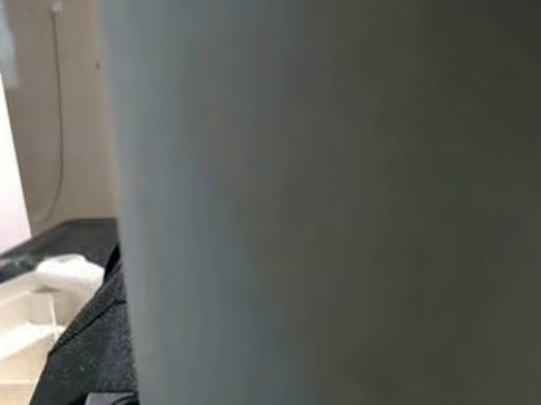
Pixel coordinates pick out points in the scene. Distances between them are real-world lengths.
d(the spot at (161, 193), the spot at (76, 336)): 3.4 cm
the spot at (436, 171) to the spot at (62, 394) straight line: 4.8 cm
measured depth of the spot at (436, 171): 4.6 cm
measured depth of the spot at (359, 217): 4.8 cm
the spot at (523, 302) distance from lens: 5.1 cm
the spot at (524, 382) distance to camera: 5.4 cm
